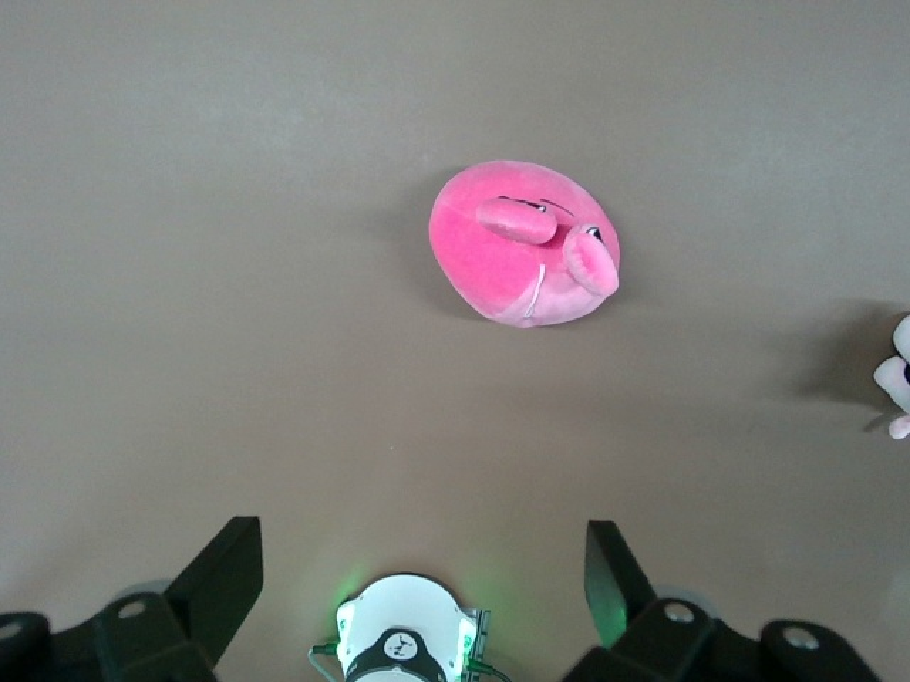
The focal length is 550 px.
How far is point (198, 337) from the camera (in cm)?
64.4
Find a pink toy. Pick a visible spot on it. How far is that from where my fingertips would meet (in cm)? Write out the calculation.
Where the fingertips would meet: pixel (424, 555), depth ≈ 16.4 cm
Pink toy: pixel (526, 245), depth ≈ 45.6 cm
Forward = object depth - fingertip depth = 45.6 - 16.4 = 29.2 cm
Right of the fingertips ≈ 6.6 cm
Down from the fingertips ≈ -14.7 cm
Total distance = √(forward² + right² + down²) = √(29.2² + 6.6² + (-14.7)²) = 33.4 cm
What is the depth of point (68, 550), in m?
0.724
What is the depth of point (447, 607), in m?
0.700
